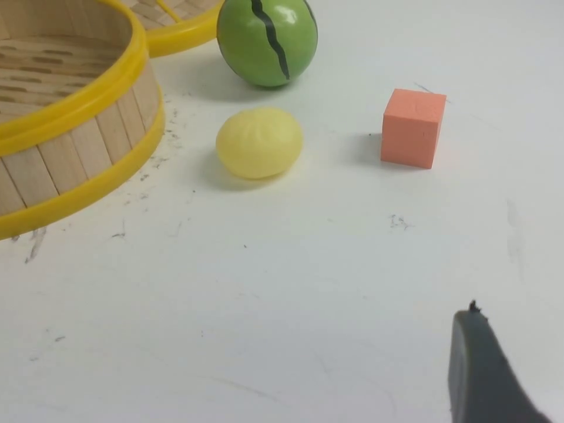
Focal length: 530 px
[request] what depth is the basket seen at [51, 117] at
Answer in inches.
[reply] 12in.
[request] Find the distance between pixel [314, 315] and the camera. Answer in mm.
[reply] 258mm.
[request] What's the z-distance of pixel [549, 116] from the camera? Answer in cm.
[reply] 37cm.
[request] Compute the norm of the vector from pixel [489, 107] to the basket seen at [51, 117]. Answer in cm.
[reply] 29cm.
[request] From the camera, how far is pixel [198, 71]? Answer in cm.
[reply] 46cm.
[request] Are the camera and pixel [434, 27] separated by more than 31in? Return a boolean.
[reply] False
